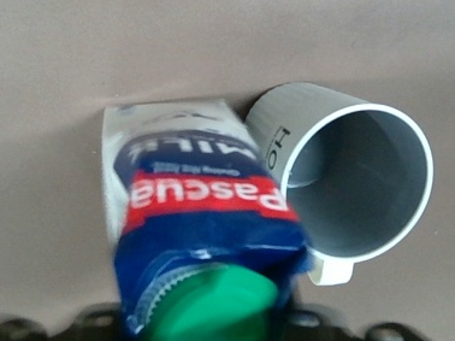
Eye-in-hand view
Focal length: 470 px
So is the cup at x=353, y=181 left of the fingers, or right of them? Reply in plain English. For alignment with the cup at x=353, y=181, the direction of travel is right.
fingertips to the cup at x=353, y=181, forward component along the tool axis only? Reply in plain English. Measured along the approach axis, the fingertips are short of the cup at x=353, y=181 by 5.0 inches.
distance left right from fingers to the milk at x=202, y=193? Reply in plain English. The off-center distance of the milk at x=202, y=193 from the gripper centerline is 0.1 inches to the left.
gripper cam: up or down to line up with the milk at x=202, y=193? Reply in plain English. In the gripper's camera frame, the direction toward the milk at x=202, y=193 is up.
